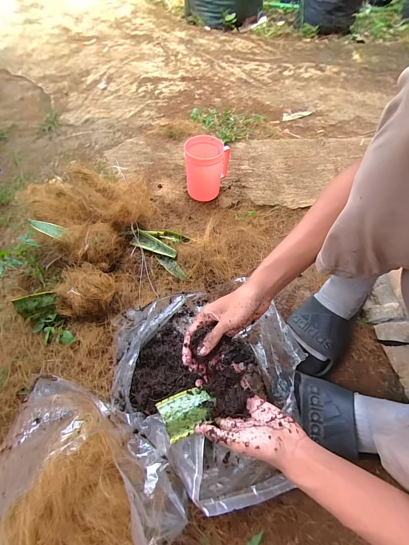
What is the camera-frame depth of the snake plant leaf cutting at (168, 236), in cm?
61.5
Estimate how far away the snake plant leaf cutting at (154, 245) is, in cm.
59.2
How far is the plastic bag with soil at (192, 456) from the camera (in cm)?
43.1
